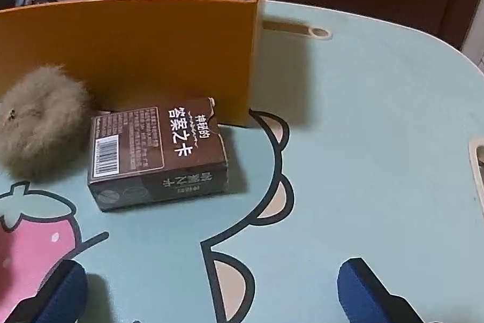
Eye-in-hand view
Fingers open to 4.1 cm. Is the brown card box at (159, 156) narrow enough for them? Answer: No.
Should the grey-brown fluffy scrunchie at (38, 129) be slid right or left to be centred horizontally, assuming the camera doesn't move? Answer: Right.
The brown card box at (159, 156) stays where it is. Does the grey-brown fluffy scrunchie at (38, 129) need to be moved left or right to reach it? Answer: Right.
